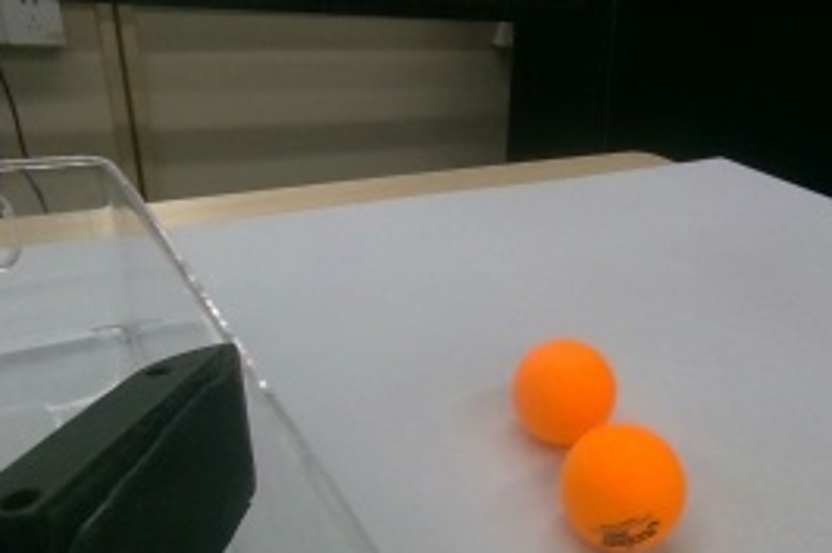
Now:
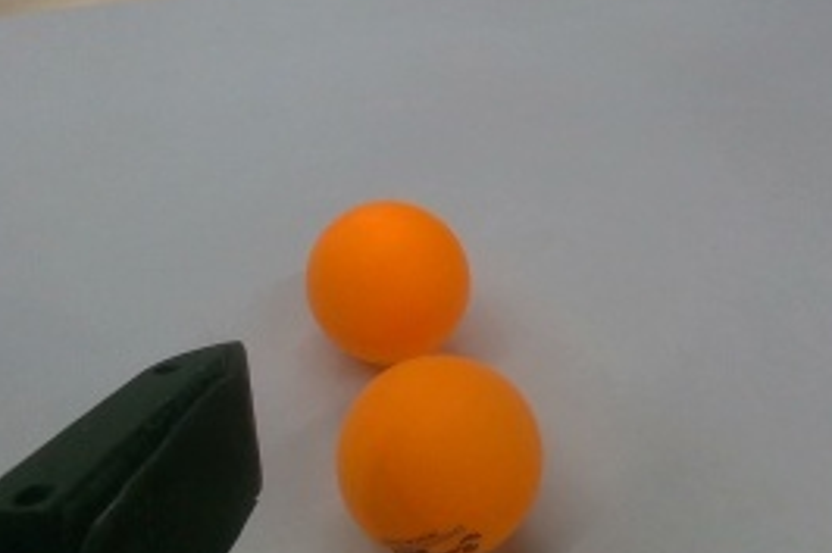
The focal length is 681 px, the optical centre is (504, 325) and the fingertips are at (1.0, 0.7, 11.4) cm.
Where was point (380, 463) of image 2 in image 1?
[591, 481]
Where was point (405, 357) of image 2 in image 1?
[590, 430]
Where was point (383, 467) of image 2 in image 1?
[593, 482]
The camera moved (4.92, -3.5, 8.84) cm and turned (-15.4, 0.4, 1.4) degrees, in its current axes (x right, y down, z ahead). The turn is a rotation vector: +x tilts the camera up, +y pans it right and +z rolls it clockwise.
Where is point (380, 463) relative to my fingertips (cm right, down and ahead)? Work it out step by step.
Match in image 1: (591, 481)
Lens distortion: small
Corrected for the turn = (591, 481) rotated by (15.4, -0.4, -1.4) degrees = (586, 293)
Shift in x = 586 − 380 = 206 px
Pixels from centre = 586 − 504 = 82 px
Depth = (focal length × move right − pixels from centre × move ahead) / shift = (681 × 4.92 − 82 × 8.84) / 206 = (3350.52 − 724.88) / 206 = 2625.64 / 206 = 12.7 cm
Right of the camera = (x − centre x) × depth / focal length = (380 − 504) × 12.7 / 681 = -2.3 cm
Down from the camera = (y − centre y) × depth / focal length = (463 − 325) × 12.7 / 681 = 2.6 cm
From the fingertips = (right, down, depth) − fingertips = (-2.3, 2.6, 12.7) − (1.0, 0.7, 11.4) = (-3.3, 1.9, 1.3) cm
Between the fingers? no
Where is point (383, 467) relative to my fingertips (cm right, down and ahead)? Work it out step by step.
Match in image 1: (593, 482)
Lens distortion: small
Corrected for the turn = (593, 482) rotated by (15.4, -0.4, -1.4) degrees = (588, 294)
Shift in x = 588 − 383 = 205 px
Pixels from centre = 588 − 504 = 84 px
Depth = (focal length × move right − pixels from centre × move ahead) / shift = (681 × 4.92 − 84 × 8.84) / 205 = (3350.52 − 742.56) / 205 = 2607.96 / 205 = 12.7 cm
Right of the camera = (x − centre x) × depth / focal length = (383 − 504) × 12.7 / 681 = -2.3 cm
Down from the camera = (y − centre y) × depth / focal length = (467 − 325) × 12.7 / 681 = 2.6 cm
From the fingertips = (right, down, depth) − fingertips = (-2.3, 2.6, 12.7) − (1.0, 0.7, 11.4) = (-3.3, 1.9, 1.3) cm
Between the fingers? no
